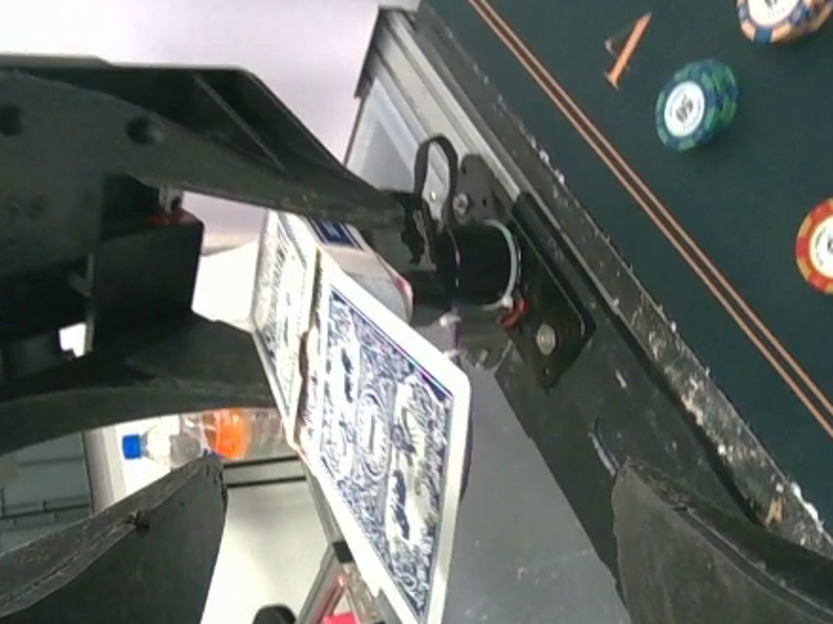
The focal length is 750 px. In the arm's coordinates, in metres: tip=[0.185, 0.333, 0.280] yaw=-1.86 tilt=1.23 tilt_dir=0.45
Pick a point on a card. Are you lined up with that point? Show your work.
Card: pixel (387, 399)
Where the gripper would land if lowered vertically: (434, 470)
Offset right in the picture ≈ -0.021 m
Offset up in the picture ≈ 0.011 m
Picture right, in the arm's axes = (cos(yaw), sin(yaw)) = (cos(-1.86), sin(-1.86)) = (-0.285, -0.958)
Picture up, in the arm's axes = (-sin(yaw), cos(yaw)) = (0.958, -0.285)
Move = offset right × picture right + offset up × picture up = -0.021 × (-0.285, -0.958) + 0.011 × (0.958, -0.285) = (0.017, 0.017) m
New position = tip + move = (0.185, 0.333) + (0.017, 0.017) = (0.202, 0.350) m
Length of the move = √(0.017² + 0.017²) = 0.024 m
Lined up (within 0.02 m)? 0.024 ≥ 0.02, so no
